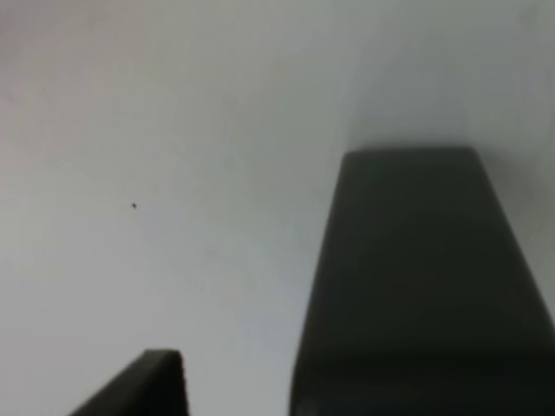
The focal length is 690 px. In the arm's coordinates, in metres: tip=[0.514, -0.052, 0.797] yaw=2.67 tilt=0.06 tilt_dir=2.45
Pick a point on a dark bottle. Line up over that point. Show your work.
Dark bottle: at (427, 305)
Where the gripper would land: (366, 232)
Offset right in the picture ≈ 0.002 m
Offset up in the picture ≈ 0.028 m, ignoring height (the point only appears below the landing spot because of the viewpoint)
Picture right, in the arm's axes = (cos(yaw), sin(yaw)) = (cos(2.67), sin(2.67)) = (-0.891, 0.454)
Picture up, in the arm's axes = (-sin(yaw), cos(yaw)) = (-0.454, -0.891)
Move = offset right × picture right + offset up × picture up = 0.002 × (-0.891, 0.454) + 0.028 × (-0.454, -0.891) = (-0.014, -0.024) m
Target = tip + move = (0.514, -0.052) + (-0.014, -0.024) = (0.500, -0.076) m
Distance to move = √((-0.014)² + (-0.024)²) = 0.028 m
Lined up already (within 0.02 m)? 0.028 ≥ 0.02, so no
